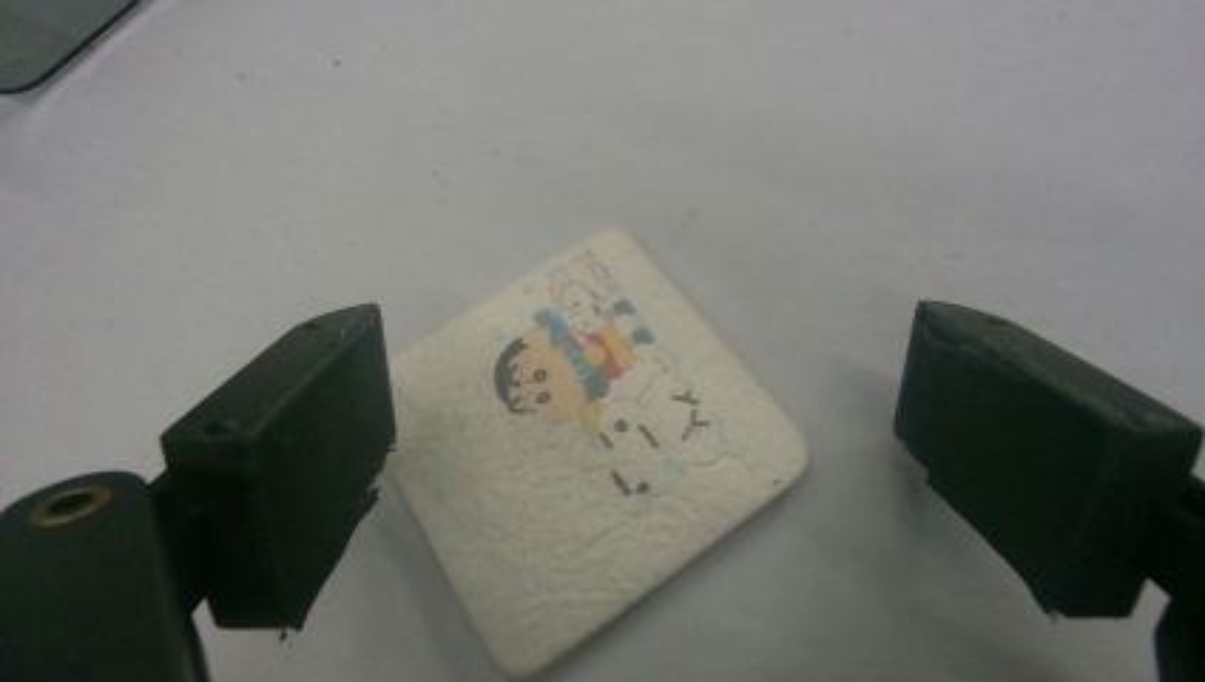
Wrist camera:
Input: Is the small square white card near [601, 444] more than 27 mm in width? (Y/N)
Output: Y.
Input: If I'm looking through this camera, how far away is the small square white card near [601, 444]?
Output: 4 in.
